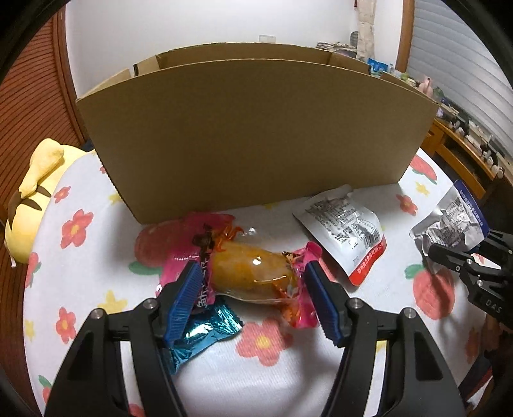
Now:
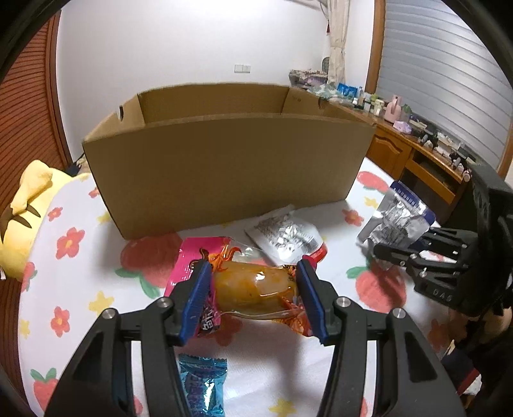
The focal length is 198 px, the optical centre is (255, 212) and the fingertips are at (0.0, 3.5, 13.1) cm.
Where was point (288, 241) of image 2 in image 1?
[350, 232]
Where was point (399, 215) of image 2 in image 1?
[461, 218]
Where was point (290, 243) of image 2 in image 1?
[353, 235]
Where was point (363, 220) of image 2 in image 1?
[417, 210]
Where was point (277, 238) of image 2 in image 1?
[337, 228]
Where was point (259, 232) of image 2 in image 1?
[313, 218]
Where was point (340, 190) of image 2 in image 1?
[395, 171]
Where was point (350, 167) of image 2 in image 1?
[409, 146]
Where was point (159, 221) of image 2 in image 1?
[182, 200]
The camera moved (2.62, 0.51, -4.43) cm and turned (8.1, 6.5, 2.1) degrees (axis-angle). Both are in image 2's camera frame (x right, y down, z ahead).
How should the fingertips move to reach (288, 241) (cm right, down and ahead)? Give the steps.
In image 1: (350, 232)
Lens distortion: too large to triangulate
Depth ~ 18.8 cm
Right of the camera = (x - centre x) * depth / focal length = (288 - 255) * 18.8 / 198 = 3.1 cm
Down from the camera = (y - centre y) * depth / focal length = (241 - 212) * 18.8 / 198 = 2.8 cm
Offset = (right, down, depth) - fingertips = (3.1, 2.8, 18.8) - (0.0, 3.5, 13.1) = (3.1, -0.7, 5.7) cm
Between the fingers? no
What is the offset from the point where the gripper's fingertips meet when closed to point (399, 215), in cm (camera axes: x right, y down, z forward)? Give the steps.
In image 1: (461, 218)
Lens distortion: too large to triangulate
Depth ~ 16.8 cm
Right of the camera ~ 15.3 cm
Down from the camera ~ 0.2 cm
Offset = (right, down, depth) - fingertips = (15.3, 0.2, 16.8) - (0.0, 3.5, 13.1) = (15.3, -3.3, 3.7) cm
Between the fingers? no
